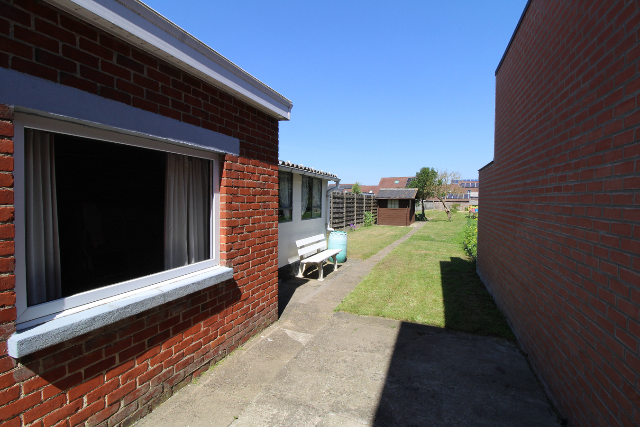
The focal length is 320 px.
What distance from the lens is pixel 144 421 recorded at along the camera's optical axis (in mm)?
2561

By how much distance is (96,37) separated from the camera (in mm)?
2217

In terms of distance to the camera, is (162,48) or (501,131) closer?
(162,48)

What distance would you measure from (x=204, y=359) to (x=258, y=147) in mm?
2510

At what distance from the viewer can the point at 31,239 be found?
214 cm

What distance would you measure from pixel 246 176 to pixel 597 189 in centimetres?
324

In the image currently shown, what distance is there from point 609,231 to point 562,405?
153cm

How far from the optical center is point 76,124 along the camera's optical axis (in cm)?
213

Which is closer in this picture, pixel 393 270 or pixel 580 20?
pixel 580 20

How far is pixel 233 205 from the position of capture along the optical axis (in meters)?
3.61

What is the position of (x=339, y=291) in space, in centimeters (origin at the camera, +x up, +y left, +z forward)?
(-157, -40, 648)

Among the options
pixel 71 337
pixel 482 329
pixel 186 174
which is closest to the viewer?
pixel 71 337

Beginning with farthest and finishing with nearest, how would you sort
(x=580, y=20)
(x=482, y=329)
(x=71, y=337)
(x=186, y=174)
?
(x=482, y=329)
(x=186, y=174)
(x=580, y=20)
(x=71, y=337)

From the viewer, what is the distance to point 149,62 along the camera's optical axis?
262 cm

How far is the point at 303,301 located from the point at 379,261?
177 inches

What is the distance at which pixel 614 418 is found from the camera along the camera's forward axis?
6.14 ft

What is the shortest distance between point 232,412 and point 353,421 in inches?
39.9

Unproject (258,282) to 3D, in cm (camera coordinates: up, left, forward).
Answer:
(-90, 80, 415)

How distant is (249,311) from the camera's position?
4.00 metres

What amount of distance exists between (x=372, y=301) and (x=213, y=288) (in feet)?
10.5

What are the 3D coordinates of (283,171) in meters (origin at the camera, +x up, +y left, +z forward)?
(0.98, 0.85, 7.38)

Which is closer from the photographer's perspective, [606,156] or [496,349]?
[606,156]

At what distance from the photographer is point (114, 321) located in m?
2.29
